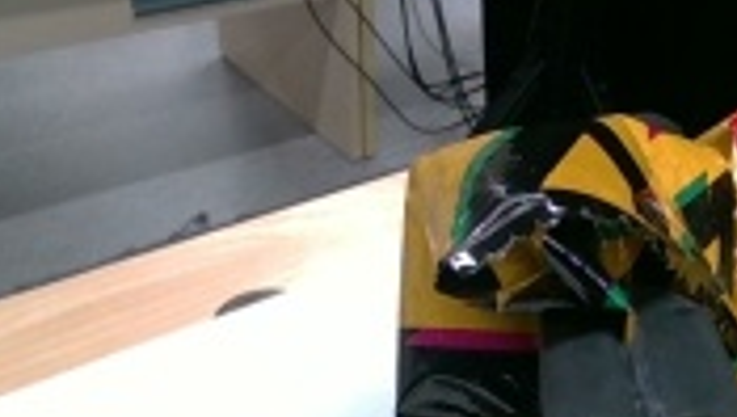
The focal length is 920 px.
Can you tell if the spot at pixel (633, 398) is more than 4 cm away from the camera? yes
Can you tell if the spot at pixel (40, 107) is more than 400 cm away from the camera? no
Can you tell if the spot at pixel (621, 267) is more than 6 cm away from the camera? yes
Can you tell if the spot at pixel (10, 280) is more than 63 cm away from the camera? yes
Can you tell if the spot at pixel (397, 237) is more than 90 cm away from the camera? no
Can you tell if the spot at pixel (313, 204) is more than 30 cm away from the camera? yes
